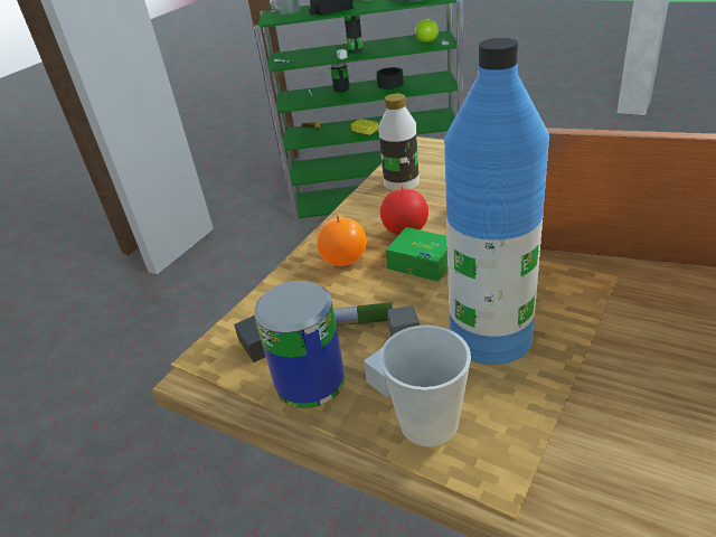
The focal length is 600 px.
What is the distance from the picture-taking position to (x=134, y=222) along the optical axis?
2053mm

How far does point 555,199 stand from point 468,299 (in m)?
0.192

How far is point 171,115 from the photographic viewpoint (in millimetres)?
2087

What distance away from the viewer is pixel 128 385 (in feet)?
5.705

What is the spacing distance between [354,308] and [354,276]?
0.090m

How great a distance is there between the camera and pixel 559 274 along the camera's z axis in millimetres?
722

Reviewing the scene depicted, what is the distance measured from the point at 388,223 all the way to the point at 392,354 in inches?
11.71

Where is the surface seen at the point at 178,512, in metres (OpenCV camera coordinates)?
(-0.416, 0.566, 1.382)

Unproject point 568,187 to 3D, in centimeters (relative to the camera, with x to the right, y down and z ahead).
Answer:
(23.3, -9.0, 65.9)

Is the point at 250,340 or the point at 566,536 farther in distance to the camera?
the point at 250,340

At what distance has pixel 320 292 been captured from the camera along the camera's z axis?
1.857 feet

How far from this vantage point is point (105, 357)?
184.9 cm

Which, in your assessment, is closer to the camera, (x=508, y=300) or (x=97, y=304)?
(x=508, y=300)

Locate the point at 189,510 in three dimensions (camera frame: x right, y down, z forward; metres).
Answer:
(-0.390, 0.561, 1.384)

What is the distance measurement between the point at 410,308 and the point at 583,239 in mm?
245

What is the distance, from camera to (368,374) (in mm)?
603

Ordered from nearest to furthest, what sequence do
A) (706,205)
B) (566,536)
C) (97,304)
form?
(566,536)
(706,205)
(97,304)

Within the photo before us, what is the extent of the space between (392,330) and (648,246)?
32.9 centimetres

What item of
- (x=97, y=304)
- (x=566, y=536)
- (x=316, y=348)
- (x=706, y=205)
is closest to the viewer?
(x=566, y=536)

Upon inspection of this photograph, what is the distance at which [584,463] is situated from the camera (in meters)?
0.515

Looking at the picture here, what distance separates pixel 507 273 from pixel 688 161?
0.715ft

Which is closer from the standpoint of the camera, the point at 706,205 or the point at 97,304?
the point at 706,205

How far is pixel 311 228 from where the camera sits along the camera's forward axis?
7.625 ft
